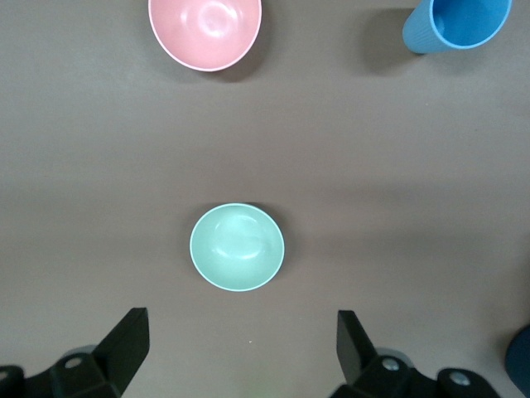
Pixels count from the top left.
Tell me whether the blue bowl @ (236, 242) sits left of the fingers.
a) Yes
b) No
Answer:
a) Yes
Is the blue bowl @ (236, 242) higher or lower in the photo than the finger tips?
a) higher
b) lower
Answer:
a) higher
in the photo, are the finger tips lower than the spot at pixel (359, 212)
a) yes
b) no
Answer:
a) yes
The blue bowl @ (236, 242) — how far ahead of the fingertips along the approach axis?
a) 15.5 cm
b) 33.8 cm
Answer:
b) 33.8 cm
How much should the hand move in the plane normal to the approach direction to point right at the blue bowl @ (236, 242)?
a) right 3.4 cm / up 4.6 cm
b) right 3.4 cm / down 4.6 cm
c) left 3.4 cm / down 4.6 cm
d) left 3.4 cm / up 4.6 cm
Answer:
c) left 3.4 cm / down 4.6 cm
